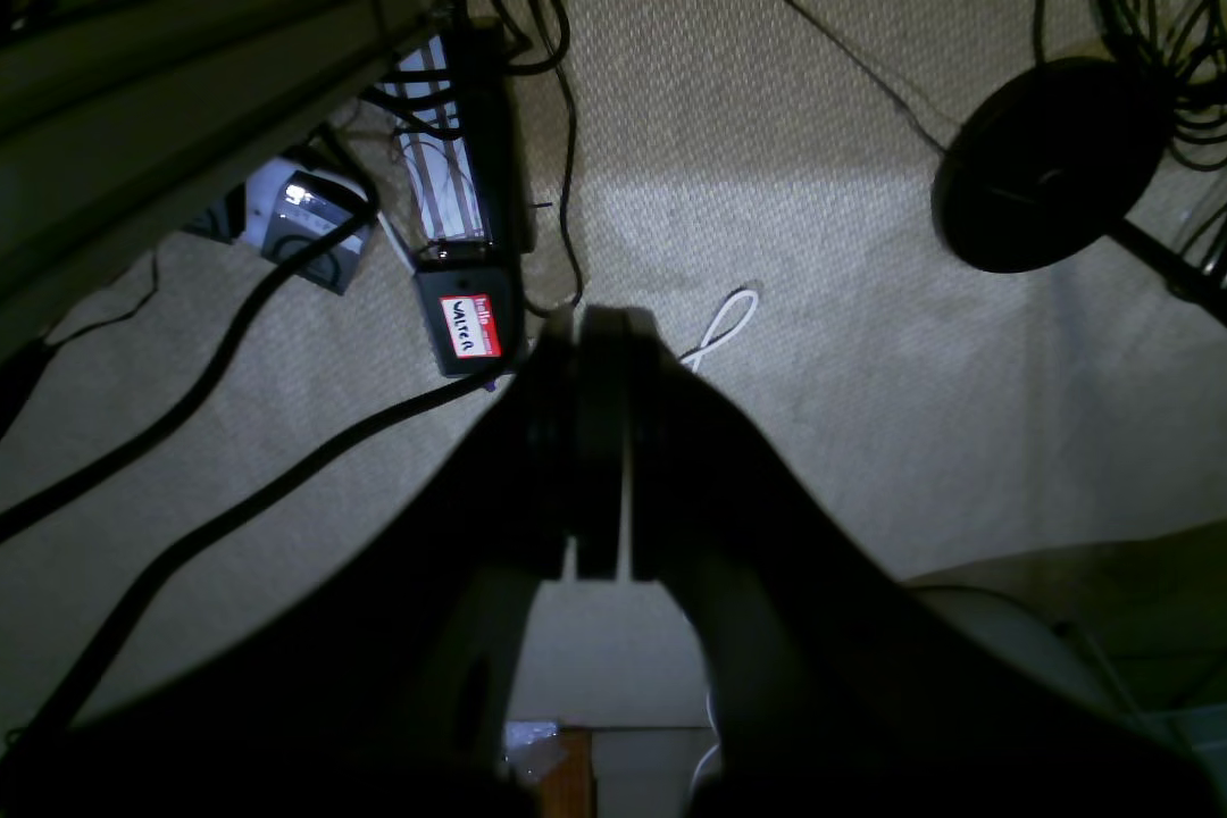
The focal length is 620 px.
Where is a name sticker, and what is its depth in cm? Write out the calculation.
Position in the image: (468, 324)
Edge pixels: (464, 295), (478, 357)
Size in pixels = sqrt((478 - 464)^2 + (357 - 295)^2) = 64 px
True size: about 7.1 cm
Depth = focal length * true size / size in pixels = 620 * 7.1 / 64 = 68.8 cm
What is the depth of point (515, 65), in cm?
59.0
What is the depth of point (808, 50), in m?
0.59
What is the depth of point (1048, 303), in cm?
78.2
